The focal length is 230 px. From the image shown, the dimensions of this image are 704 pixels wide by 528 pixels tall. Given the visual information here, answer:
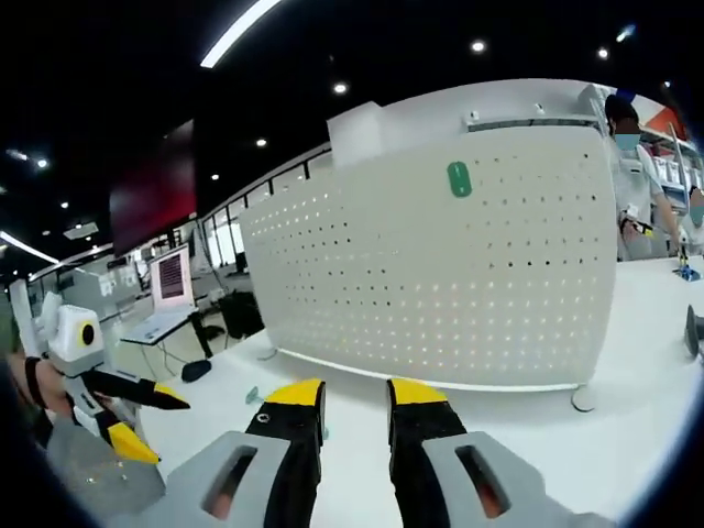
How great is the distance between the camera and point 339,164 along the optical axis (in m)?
2.740

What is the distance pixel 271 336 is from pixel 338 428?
35.4 cm

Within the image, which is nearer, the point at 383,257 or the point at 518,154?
the point at 518,154

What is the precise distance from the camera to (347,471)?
0.211 m

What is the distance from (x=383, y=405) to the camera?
32.9cm

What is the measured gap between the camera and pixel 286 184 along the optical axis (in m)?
4.229

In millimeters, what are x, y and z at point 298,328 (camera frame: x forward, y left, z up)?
(497, 128, -126)

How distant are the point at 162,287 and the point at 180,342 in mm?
2604

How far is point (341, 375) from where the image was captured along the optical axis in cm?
43.3

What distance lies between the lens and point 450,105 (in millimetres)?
2038

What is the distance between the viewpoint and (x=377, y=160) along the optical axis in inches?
11.72

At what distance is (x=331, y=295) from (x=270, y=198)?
234 mm

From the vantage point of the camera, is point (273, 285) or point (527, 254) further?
point (273, 285)

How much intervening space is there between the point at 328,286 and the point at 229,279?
2.913 metres

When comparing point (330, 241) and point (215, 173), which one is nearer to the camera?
point (330, 241)

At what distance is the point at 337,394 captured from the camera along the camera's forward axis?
37.6 cm

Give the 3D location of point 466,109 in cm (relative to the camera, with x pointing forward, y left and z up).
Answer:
(196.5, -127.4, 186.9)

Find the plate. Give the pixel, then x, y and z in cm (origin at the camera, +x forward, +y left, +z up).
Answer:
(440,264), at (29.4, -11.2, 1.0)
